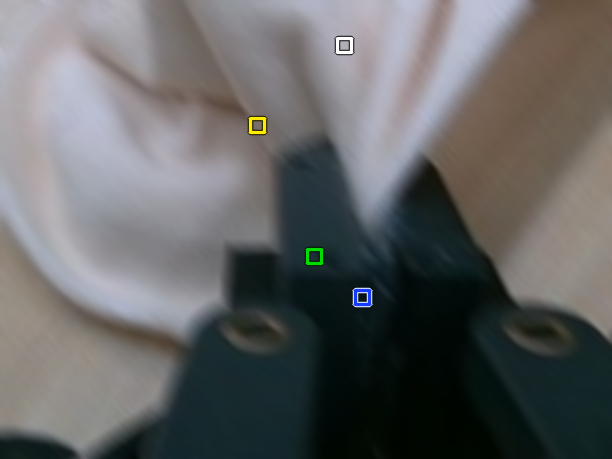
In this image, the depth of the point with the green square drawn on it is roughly 7.8 centimeters.
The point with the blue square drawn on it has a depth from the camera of 7.7 centimeters.
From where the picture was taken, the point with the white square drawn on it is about 9.7 centimeters away.
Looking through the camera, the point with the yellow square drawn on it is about 10.5 centimeters away.
